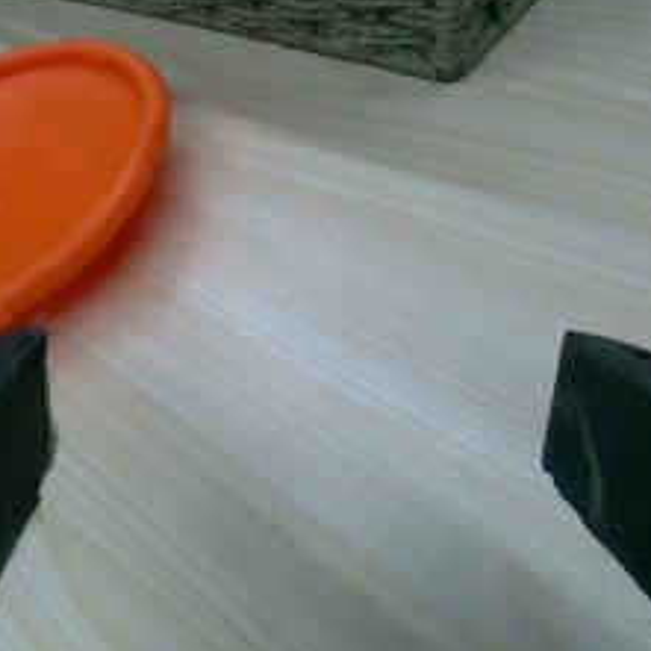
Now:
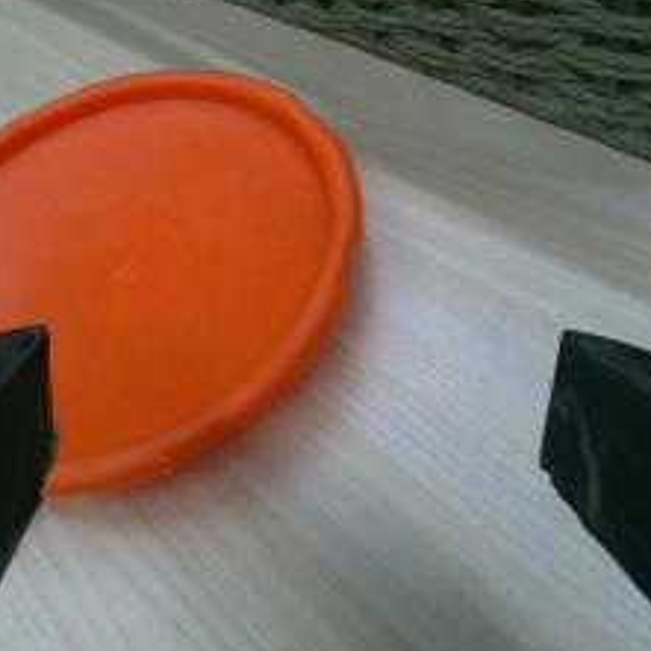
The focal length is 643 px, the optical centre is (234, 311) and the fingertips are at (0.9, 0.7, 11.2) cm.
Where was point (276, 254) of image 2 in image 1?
[112, 171]
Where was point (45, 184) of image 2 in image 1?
out of view
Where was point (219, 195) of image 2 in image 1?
[68, 136]
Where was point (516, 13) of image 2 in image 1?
out of view
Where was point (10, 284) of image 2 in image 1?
out of view
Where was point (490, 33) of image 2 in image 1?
out of view
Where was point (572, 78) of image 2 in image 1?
[346, 15]
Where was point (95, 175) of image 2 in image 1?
out of view
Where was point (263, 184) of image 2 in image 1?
[101, 121]
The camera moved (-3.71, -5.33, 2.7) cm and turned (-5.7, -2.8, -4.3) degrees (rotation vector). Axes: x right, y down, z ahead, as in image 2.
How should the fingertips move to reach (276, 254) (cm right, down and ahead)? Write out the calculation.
Match in image 1: (112, 171)
Lens distortion: small
With the camera's turn undone = (112, 171) rotated by (5.7, 2.8, 4.3) degrees = (155, 96)
Parallax in y = 96 − 254 = -158 px
Pixels from centre = 96 − 311 = -215 px
Depth = (focal length × move down − pixels from centre × move ahead) / parallax = (643 × (-5.33) − (-215) × 2.7) / (-158) = (-3427.19 − (-580.5)) / (-158) = -2846.69 / (-158) = 18.0 cm
Right of the camera = (x − centre x) × depth / focal length = (276 − 234) × 18.0 / 643 = 1.2 cm
Down from the camera = (y − centre y) × depth / focal length = (254 − 311) × 18.0 / 643 = -1.6 cm
From the fingertips = (right, down, depth) − fingertips = (1.2, -1.6, 18.0) − (0.9, 0.7, 11.2) = (0.3, -2.3, 6.8) cm
Would closing now pinch that exact spot? no
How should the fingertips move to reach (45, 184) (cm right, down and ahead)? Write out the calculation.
Match in image 1: out of view, so can't triangulate
Estimated depth ≈ 22.4 cm
Right of the camera = (x − centre x) × depth / focal length = (45 − 234) × 22.4 / 643 = -6.6 cm
Down from the camera = (y − centre y) × depth / focal length = (184 − 311) × 22.4 / 643 = -4.4 cm
From the fingertips = (right, down, depth) − fingertips = (-6.6, -4.4, 22.4) − (0.9, 0.7, 11.2) = (-7.5, -5.1, 11.2) cm
Would closing now pinch that exact spot? no
